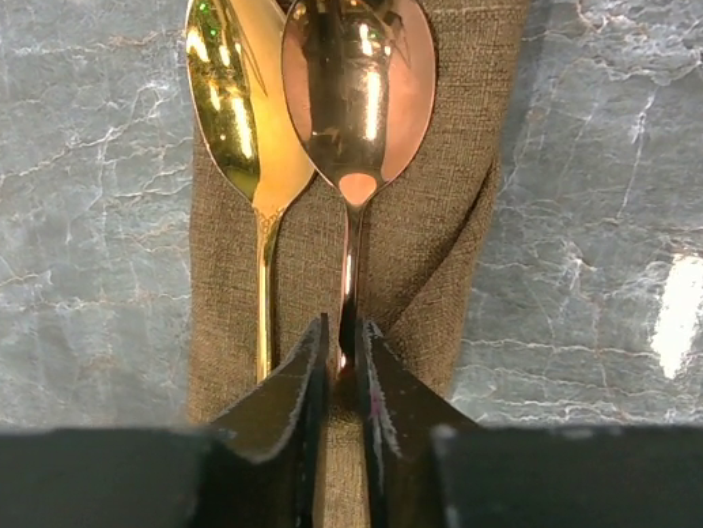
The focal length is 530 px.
The distance from the camera to the surface at (84, 400) is 23 cm.
Of the surface at (412, 398) and the copper-toned spoon seen at (359, 71), the one farther from the camera is the copper-toned spoon seen at (359, 71).
The surface at (554, 309) appears at a camera distance of 15 cm.
The surface at (563, 374) is at a depth of 15 cm.
From the lens, the gold utensil seen at (233, 91) is about 14 cm away.
